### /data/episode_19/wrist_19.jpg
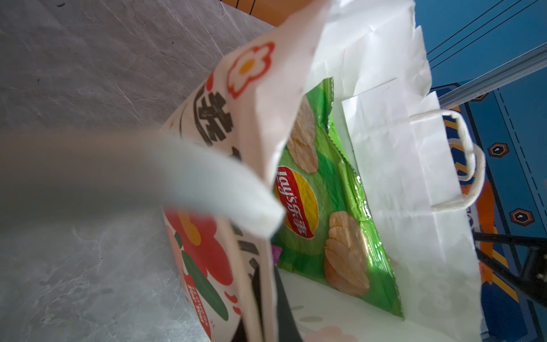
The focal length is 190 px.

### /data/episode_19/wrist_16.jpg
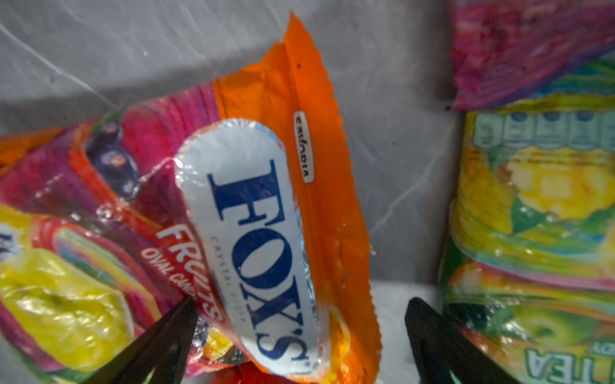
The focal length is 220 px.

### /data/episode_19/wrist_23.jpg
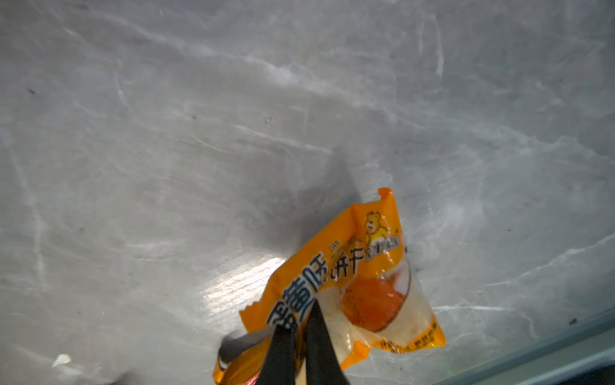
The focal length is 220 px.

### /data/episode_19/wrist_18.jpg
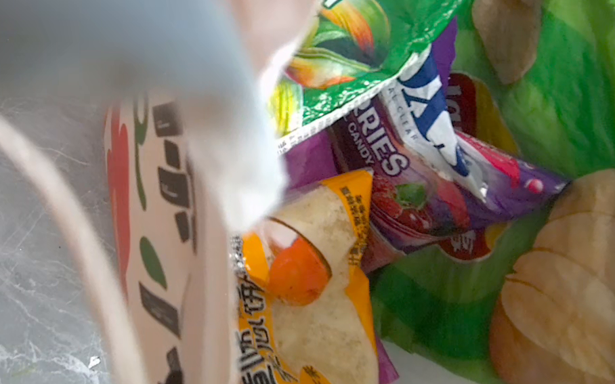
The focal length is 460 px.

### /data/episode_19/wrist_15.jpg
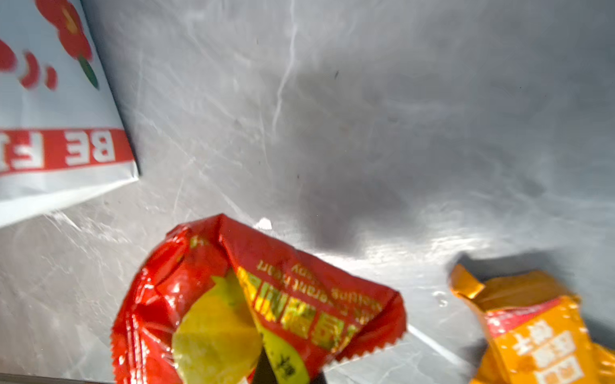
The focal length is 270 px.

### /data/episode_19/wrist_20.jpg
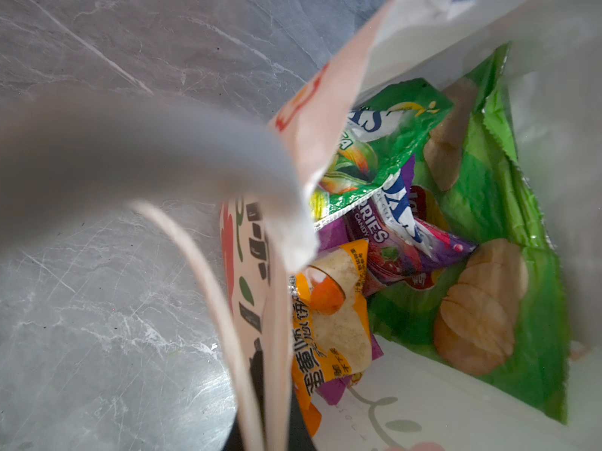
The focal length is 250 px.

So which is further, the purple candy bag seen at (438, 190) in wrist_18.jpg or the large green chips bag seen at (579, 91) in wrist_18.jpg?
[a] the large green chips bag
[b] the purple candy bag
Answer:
b
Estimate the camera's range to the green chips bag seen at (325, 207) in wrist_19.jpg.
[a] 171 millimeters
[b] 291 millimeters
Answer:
a
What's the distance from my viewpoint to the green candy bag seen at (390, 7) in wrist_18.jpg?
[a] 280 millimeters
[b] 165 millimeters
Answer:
b
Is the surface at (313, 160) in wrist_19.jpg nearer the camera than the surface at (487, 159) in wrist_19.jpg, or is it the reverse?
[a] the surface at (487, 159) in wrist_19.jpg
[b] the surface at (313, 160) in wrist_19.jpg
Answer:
b
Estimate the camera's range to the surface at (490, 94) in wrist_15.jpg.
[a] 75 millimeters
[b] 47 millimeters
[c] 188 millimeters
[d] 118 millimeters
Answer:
d
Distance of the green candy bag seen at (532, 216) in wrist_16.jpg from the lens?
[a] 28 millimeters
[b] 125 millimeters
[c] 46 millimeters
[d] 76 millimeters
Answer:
d
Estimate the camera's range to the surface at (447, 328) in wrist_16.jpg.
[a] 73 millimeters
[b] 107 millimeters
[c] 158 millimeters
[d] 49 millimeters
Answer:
a
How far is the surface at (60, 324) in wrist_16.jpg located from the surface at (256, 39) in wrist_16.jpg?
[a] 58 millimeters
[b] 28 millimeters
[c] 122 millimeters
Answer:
c
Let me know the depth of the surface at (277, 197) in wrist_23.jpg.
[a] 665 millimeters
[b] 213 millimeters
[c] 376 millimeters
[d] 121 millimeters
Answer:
d
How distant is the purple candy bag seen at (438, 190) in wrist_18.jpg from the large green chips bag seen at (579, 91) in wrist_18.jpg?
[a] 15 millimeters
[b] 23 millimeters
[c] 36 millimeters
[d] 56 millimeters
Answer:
d
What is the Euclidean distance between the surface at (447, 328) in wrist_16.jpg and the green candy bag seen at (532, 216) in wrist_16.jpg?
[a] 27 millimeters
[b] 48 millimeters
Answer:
b
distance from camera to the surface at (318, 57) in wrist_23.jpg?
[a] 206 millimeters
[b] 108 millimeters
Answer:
b
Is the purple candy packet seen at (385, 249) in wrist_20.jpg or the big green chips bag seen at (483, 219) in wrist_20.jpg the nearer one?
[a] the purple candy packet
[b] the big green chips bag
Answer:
b
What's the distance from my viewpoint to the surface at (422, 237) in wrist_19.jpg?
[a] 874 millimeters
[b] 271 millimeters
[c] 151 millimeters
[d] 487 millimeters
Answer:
c
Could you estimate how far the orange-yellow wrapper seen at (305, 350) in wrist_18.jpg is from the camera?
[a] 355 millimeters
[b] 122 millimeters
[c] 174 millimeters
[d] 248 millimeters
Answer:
c
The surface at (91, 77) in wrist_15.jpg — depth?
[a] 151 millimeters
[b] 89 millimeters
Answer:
a
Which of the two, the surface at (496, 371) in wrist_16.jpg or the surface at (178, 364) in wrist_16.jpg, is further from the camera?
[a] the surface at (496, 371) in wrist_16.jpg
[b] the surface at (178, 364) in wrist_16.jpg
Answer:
b
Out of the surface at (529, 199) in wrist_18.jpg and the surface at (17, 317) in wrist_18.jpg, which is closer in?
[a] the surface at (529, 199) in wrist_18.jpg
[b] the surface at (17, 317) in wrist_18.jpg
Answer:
a
